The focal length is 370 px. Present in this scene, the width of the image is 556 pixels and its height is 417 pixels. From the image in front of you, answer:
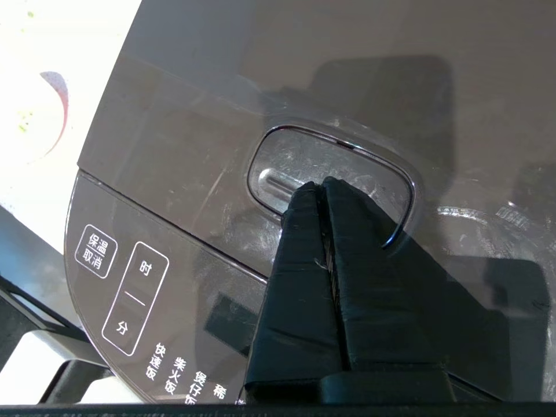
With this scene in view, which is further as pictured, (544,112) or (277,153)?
(277,153)

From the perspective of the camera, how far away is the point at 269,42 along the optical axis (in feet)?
0.511

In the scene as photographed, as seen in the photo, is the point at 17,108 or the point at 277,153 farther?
the point at 17,108

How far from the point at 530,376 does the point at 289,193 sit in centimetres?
10.3

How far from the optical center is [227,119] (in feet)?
0.530

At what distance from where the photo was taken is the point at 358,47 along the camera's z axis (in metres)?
0.141

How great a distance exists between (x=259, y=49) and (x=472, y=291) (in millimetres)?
126

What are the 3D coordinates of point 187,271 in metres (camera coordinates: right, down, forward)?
(-0.037, 0.026, 0.154)

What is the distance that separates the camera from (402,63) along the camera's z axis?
134 millimetres

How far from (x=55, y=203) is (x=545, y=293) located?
18.07 inches

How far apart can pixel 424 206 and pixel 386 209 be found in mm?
13

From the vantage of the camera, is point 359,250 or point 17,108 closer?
point 359,250

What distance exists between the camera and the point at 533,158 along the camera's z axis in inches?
4.58

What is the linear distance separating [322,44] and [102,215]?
0.123 metres

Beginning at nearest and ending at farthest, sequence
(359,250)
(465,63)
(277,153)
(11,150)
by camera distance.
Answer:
(359,250), (465,63), (277,153), (11,150)

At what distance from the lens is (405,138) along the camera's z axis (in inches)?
5.21

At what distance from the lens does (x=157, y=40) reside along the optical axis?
0.181 m

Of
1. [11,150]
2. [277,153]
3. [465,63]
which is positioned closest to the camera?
[465,63]

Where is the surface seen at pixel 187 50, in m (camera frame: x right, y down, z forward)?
(-0.041, -0.073, 0.173)

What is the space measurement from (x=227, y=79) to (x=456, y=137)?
0.097 meters

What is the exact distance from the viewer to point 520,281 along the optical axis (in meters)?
0.116

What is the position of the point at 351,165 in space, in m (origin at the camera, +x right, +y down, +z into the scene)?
(0.028, -0.016, 0.139)

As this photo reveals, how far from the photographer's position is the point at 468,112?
0.408 feet
